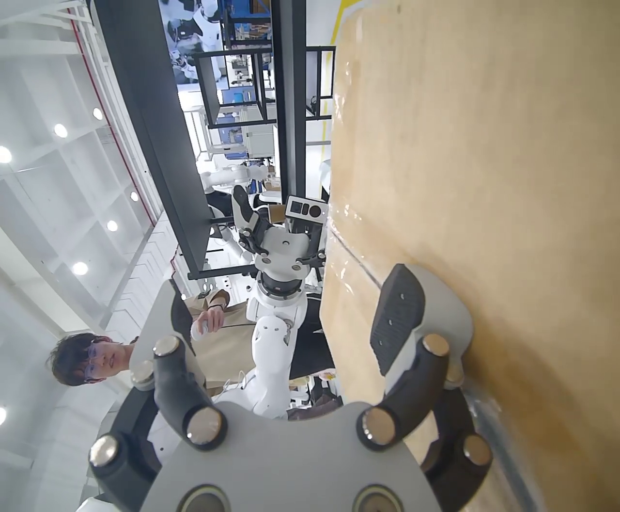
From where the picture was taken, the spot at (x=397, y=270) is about 9.8 cm away.
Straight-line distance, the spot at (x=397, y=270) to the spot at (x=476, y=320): 3.2 cm.
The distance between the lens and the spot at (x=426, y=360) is 6.6 cm.
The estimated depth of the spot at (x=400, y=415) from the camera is 5.8 cm.
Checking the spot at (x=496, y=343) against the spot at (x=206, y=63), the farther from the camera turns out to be the spot at (x=206, y=63).
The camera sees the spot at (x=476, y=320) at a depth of 8.1 cm.
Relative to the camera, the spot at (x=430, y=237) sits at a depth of 9.8 cm.
